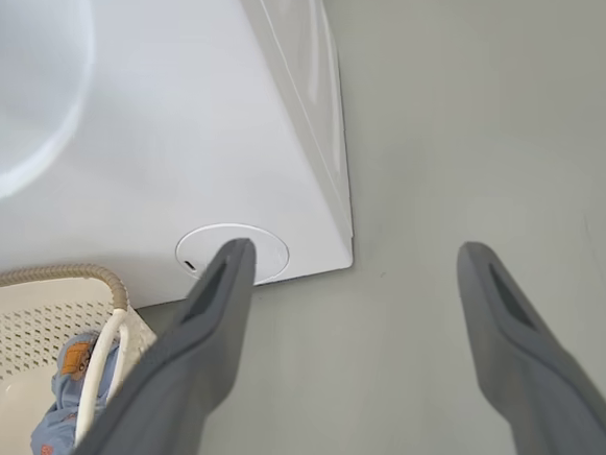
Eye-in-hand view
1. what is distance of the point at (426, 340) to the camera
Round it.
47 cm.
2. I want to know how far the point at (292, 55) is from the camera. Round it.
40 cm.
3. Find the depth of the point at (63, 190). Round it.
42 cm.
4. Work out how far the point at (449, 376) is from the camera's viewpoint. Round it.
45 cm.
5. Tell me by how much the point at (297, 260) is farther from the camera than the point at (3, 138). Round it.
11 cm.
